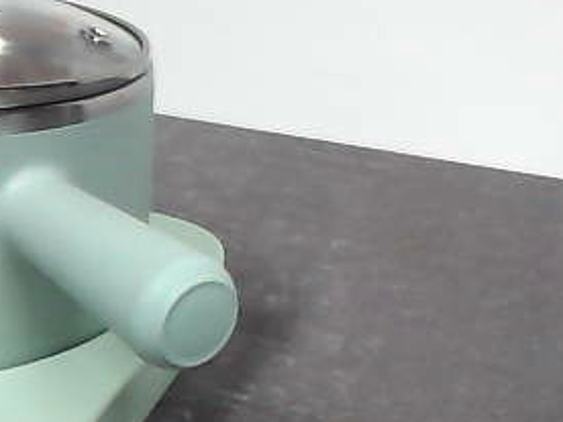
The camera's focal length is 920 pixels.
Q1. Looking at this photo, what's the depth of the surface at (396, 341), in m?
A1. Approximately 0.446 m.

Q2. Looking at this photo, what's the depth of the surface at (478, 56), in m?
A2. Approximately 0.685 m.

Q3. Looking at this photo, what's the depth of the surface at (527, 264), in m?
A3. Approximately 0.545 m.

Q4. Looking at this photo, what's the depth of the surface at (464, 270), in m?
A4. Approximately 0.532 m.

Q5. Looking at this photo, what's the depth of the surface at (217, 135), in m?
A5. Approximately 0.728 m.

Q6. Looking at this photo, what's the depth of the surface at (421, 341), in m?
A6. Approximately 0.447 m.

